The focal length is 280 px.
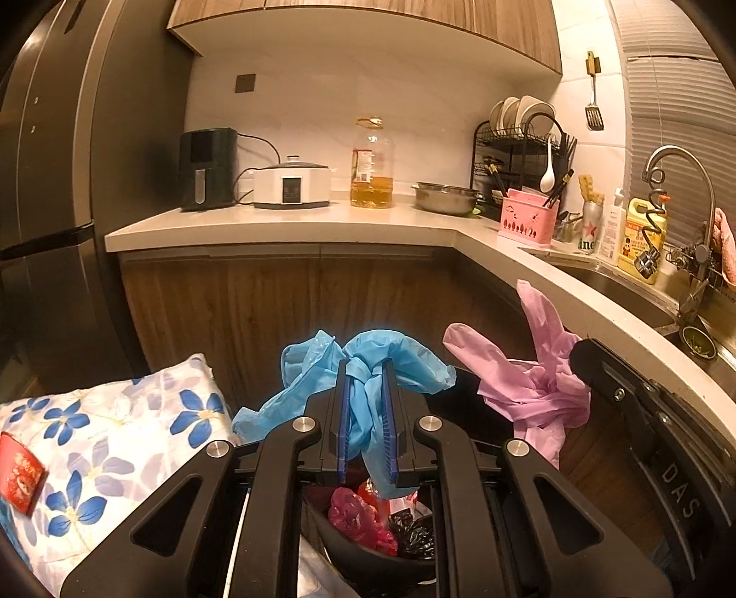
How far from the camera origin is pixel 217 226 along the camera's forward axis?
1.972ft

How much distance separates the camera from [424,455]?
68mm

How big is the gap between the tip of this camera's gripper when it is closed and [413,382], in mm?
23

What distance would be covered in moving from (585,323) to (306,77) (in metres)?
1.270

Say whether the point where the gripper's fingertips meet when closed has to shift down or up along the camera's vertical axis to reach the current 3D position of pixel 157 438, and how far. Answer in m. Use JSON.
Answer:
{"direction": "down", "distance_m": 0.134}

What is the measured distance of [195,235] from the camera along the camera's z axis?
23.55 inches

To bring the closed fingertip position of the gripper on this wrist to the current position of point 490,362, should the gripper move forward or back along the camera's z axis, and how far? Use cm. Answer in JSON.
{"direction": "forward", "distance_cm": 2.2}

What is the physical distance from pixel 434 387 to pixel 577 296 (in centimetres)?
31.4

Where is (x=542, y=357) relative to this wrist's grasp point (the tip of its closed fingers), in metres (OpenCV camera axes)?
(0.097, -0.004, 0.001)

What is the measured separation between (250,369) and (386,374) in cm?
79.9

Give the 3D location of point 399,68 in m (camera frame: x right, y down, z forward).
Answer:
(0.145, -1.021, 0.935)

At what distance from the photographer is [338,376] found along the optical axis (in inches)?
4.17

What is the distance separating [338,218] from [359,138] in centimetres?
42.3

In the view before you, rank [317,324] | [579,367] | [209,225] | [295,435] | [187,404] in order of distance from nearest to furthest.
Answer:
[295,435]
[579,367]
[187,404]
[209,225]
[317,324]

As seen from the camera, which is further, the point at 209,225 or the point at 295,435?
the point at 209,225

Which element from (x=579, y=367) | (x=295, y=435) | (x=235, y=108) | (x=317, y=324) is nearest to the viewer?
(x=295, y=435)

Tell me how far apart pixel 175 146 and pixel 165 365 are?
2.858ft

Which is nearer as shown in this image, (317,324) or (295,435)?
(295,435)

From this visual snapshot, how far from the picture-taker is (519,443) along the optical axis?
0.210 ft

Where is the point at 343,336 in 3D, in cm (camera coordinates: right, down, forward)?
(-6.3, 10.0, 79.8)

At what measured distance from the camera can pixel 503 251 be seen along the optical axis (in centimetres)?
51.0

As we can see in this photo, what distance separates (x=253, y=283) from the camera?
69.0cm

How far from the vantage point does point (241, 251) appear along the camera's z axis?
2.137ft

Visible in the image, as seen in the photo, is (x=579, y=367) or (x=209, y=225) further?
(x=209, y=225)

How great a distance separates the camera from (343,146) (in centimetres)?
106.3

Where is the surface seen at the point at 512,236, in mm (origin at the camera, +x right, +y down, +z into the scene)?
(395, -175, 680)

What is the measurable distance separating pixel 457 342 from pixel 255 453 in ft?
0.424
